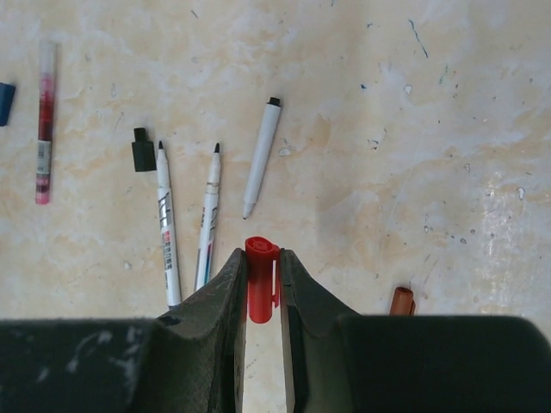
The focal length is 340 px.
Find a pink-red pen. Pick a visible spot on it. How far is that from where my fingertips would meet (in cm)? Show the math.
Where the fingertips would meet: pixel (266, 255), depth ≈ 14.9 cm
Pink-red pen: pixel (46, 46), depth ≈ 28.7 cm
Forward = object depth - fingertip depth = 28.7 - 14.9 = 13.8 cm
Right of the fingertips ≈ -19.3 cm
Down from the fingertips ≈ -16.0 cm
Distance = √(forward² + right² + down²) = √(13.8² + (-19.3)² + (-16.0)²) = 28.6 cm
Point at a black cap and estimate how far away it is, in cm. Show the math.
Pixel: (142, 148)
Edges: (140, 127), (145, 171)
Size in the image = √((145 - 140)² + (171 - 127)²) = 44 px
True size ≈ 3.4 cm
Distance from the camera = focal length · true size / size in the image = 340 · 3.4 / 44 = 26.3 cm
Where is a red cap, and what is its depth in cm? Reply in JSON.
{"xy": [261, 251], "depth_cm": 14.0}
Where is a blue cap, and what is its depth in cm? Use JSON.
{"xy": [4, 102], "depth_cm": 30.9}
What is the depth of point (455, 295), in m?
0.201
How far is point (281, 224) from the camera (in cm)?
23.5
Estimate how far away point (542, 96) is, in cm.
17.5
